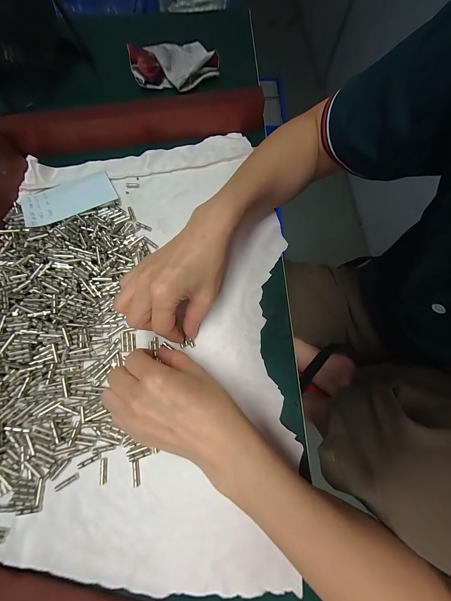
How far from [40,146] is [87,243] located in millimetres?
170

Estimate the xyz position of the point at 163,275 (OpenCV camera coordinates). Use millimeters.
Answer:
(-49, -20, 175)

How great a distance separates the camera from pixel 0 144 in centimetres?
26.5

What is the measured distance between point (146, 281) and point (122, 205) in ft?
0.514

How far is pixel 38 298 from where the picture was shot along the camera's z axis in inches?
9.27

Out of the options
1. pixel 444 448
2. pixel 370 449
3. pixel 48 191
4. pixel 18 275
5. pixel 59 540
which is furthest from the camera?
pixel 48 191

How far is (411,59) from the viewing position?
166 mm

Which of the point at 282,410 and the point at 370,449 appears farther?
the point at 282,410

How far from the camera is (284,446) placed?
20.9 cm

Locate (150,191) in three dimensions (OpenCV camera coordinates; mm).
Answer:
(-96, -140, 286)

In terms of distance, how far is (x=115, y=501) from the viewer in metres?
0.200

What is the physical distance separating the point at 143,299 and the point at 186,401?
8.8cm

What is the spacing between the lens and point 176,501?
0.200 meters

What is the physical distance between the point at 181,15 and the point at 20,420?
4.373 ft

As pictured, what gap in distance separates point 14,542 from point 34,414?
0.334 feet

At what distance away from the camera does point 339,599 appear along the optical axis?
0.472ft

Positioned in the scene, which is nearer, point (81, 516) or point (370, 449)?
point (370, 449)

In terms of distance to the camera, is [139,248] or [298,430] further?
[139,248]

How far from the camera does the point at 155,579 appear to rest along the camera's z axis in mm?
185

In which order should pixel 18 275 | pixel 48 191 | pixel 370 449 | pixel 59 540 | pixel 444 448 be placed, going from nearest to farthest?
pixel 444 448, pixel 370 449, pixel 59 540, pixel 18 275, pixel 48 191

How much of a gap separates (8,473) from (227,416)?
0.216 meters

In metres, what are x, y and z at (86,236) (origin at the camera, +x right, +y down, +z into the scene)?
(-0.159, -0.074, 0.255)

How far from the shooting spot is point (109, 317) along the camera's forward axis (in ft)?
0.788
